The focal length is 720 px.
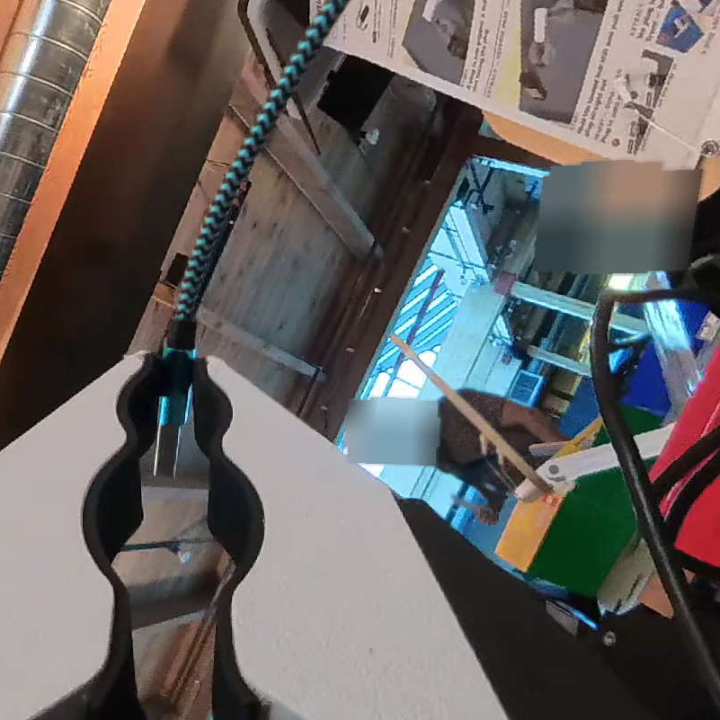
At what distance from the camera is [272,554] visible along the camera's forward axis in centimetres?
8.5

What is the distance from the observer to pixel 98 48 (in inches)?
103.02

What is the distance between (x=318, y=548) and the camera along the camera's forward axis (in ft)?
0.28

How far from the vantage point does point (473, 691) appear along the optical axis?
7.3 cm

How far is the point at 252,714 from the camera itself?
67 millimetres

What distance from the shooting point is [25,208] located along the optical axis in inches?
85.10

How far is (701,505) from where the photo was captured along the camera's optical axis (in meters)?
0.41

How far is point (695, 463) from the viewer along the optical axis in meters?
0.24

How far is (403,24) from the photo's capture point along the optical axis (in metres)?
0.79

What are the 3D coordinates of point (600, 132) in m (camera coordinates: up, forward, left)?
(0.189, 0.715, -0.187)
